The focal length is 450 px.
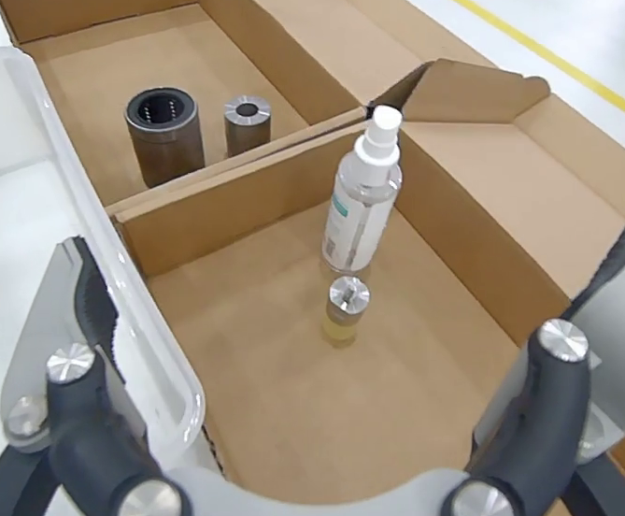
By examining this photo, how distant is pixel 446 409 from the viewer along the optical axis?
29.7cm

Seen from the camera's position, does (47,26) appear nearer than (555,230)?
No

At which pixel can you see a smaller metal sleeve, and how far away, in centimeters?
(247, 124), 34.9 centimeters

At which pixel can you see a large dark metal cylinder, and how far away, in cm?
(162, 136), 31.5 cm

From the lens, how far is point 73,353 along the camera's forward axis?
0.286 feet

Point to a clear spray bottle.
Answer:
[362,196]

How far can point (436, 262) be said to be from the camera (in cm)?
35.5

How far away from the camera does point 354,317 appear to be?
28.6 centimetres

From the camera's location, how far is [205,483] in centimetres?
6.6

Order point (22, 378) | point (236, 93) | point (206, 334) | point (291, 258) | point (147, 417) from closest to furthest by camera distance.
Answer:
1. point (22, 378)
2. point (147, 417)
3. point (206, 334)
4. point (291, 258)
5. point (236, 93)

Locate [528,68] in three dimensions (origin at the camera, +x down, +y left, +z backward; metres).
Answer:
(-0.741, -0.845, -1.624)

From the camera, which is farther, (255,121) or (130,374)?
(255,121)

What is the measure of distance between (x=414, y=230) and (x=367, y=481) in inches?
7.41

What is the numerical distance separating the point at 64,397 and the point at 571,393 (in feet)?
0.29

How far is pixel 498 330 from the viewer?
32.8 centimetres

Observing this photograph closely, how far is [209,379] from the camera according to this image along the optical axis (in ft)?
0.97

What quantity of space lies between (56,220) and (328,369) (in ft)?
0.78

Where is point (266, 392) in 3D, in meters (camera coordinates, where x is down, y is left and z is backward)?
(0.084, 0.030, -0.295)

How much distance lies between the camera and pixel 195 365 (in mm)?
301

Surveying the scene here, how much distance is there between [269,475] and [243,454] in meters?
0.02
